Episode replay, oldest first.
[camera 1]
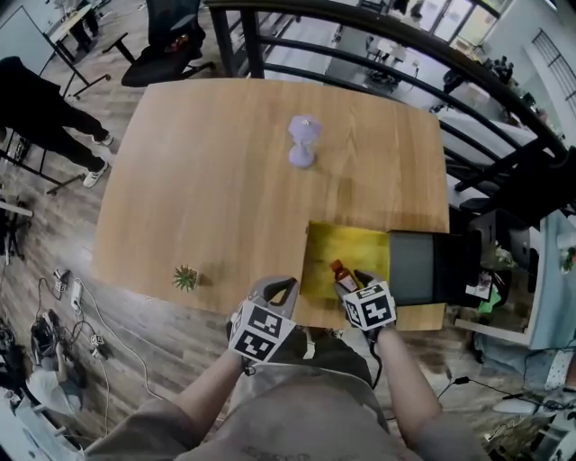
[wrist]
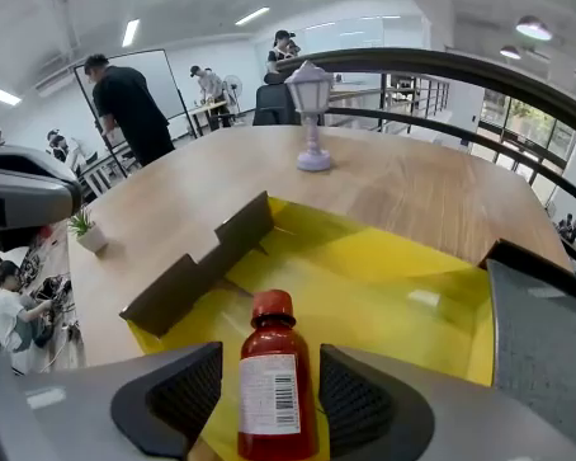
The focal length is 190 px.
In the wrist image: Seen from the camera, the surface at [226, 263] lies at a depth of 20.1 centimetres.
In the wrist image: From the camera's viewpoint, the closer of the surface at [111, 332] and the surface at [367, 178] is the surface at [111, 332].
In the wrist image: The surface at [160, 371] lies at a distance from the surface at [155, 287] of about 11.0 centimetres.
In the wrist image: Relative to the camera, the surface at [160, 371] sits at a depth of 5.0 centimetres.
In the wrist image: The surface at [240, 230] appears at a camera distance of 20.6 centimetres.
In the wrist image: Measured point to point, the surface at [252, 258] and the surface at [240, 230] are 3.6 centimetres apart.
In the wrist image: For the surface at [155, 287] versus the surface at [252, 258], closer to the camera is the surface at [155, 287].
